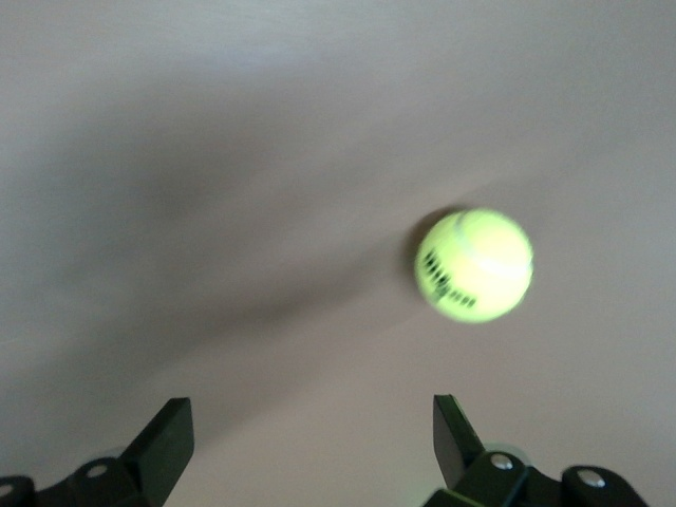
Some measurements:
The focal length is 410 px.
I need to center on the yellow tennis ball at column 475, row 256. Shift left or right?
Right
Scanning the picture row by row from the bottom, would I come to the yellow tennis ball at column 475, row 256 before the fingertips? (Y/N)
N
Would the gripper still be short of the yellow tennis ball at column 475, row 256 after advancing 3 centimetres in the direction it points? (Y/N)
Y
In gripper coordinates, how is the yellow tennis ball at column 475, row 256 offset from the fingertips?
Right: 8.8 centimetres, up: 5.1 centimetres, forward: 7.3 centimetres
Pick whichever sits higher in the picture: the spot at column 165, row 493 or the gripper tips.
The gripper tips
